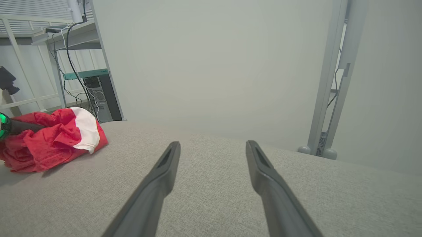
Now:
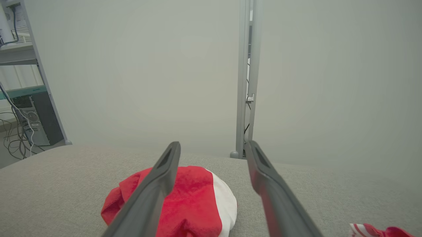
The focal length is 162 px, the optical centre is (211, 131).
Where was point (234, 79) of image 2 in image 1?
[320, 43]
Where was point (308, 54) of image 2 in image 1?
out of view
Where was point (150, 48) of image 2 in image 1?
[207, 10]
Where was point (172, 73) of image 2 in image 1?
[231, 41]
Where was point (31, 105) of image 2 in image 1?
[99, 85]
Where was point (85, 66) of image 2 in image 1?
[140, 40]
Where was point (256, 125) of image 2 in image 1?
[346, 114]
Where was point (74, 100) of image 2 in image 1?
[129, 78]
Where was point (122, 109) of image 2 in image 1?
[173, 87]
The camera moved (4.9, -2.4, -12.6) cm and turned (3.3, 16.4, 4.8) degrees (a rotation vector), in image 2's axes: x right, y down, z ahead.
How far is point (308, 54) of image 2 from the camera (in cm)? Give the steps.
In image 1: out of view, so can't triangulate
Depth ≈ 54.4 cm
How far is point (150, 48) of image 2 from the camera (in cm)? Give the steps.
In image 1: (207, 10)
Lens distortion: small
With the camera's turn undone = (207, 10) rotated by (-3.3, -16.4, -4.8) degrees = (150, 20)
Parallax in y = 20 − 48 = -28 px
Pixels from centre = 20 − 131 = -111 px
Depth = (focal length × move down − pixels from centre × move ahead) ÷ parallax = (162 × (-2.4) − (-111) × (-12.6)) ÷ (-28) = (-388.8 − 1398.6) ÷ (-28) = -1787.4 ÷ (-28) = 63.8 cm
